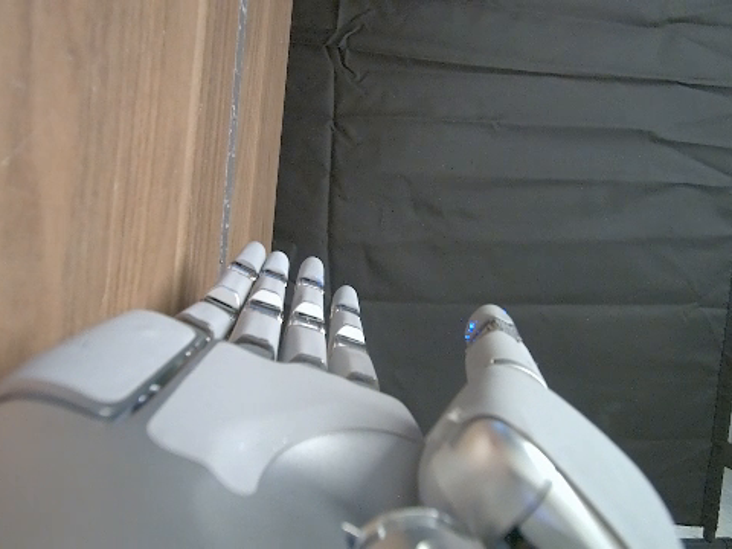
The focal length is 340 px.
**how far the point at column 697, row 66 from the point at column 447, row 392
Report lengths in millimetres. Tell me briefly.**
I get 684 millimeters.

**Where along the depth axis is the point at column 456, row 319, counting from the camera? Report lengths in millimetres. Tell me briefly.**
Its depth is about 601 millimeters.

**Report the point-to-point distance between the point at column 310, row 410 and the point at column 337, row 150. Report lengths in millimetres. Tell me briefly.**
It's about 561 millimeters.

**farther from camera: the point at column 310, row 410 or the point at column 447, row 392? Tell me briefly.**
The point at column 447, row 392 is more distant.

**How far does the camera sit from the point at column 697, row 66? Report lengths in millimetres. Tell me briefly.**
The point at column 697, row 66 sits about 656 millimeters away.

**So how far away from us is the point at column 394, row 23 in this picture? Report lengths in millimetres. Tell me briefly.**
Roughly 590 millimeters.

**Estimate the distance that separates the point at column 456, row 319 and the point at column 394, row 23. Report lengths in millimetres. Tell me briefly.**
It comes to 476 millimeters.

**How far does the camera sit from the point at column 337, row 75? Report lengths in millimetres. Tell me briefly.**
Somewhere near 579 millimeters.

